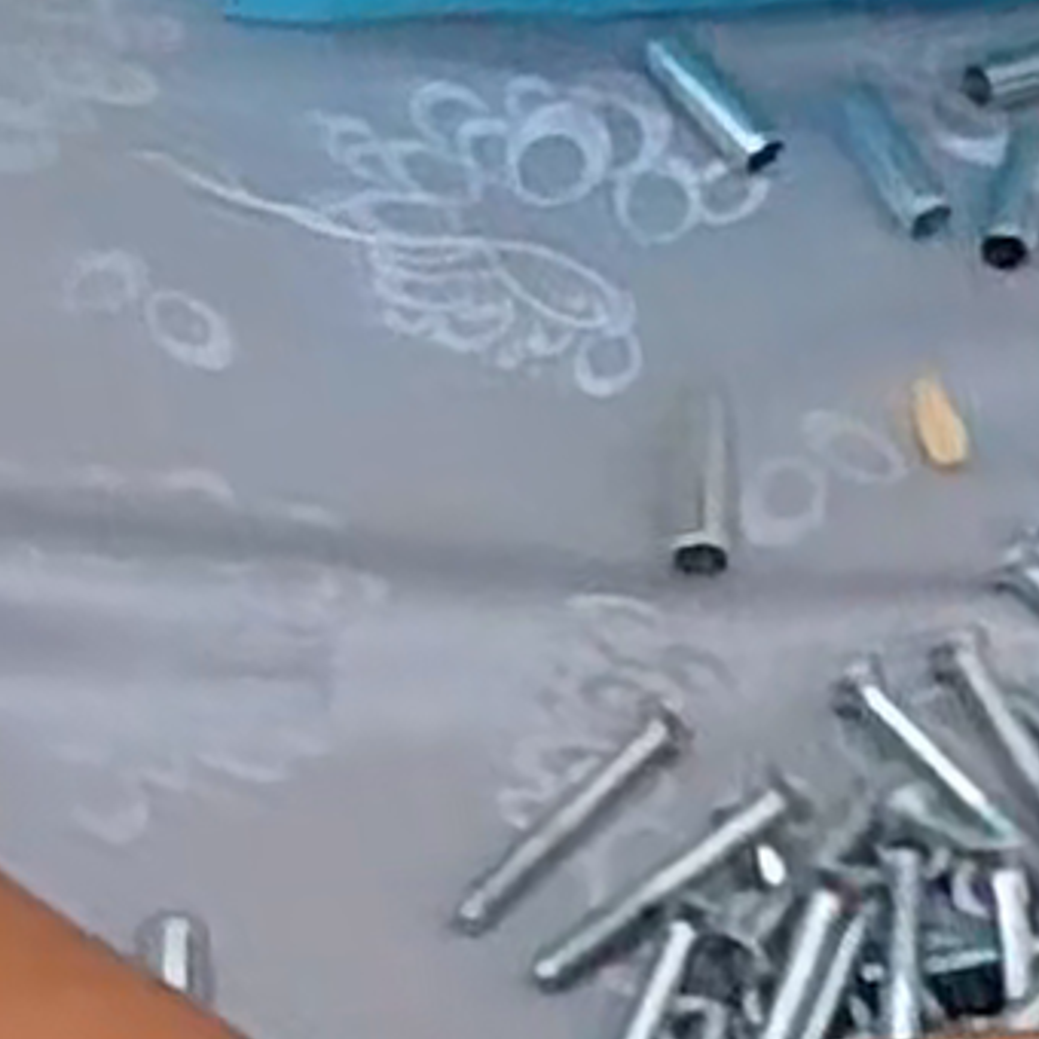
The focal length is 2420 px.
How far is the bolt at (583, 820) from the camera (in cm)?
41.4
